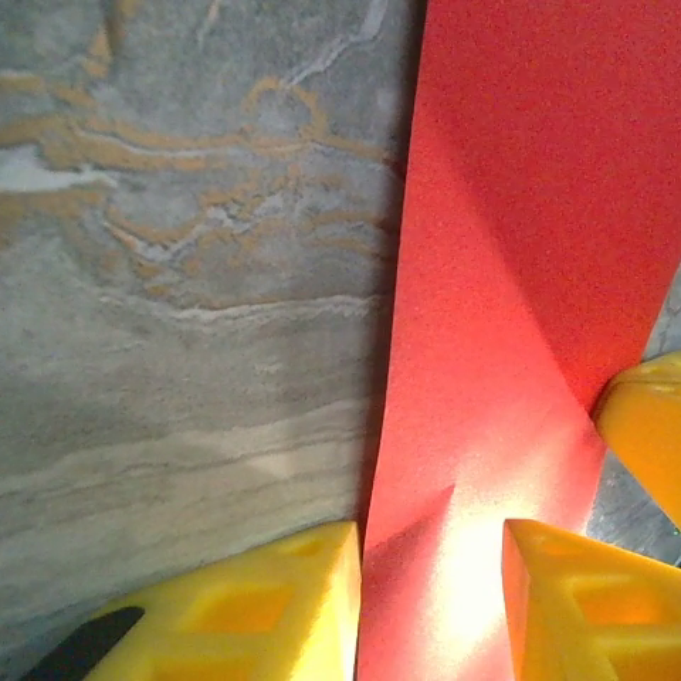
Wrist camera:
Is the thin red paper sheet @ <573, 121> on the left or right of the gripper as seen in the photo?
right
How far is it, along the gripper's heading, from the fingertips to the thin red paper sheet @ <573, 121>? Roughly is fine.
3 cm
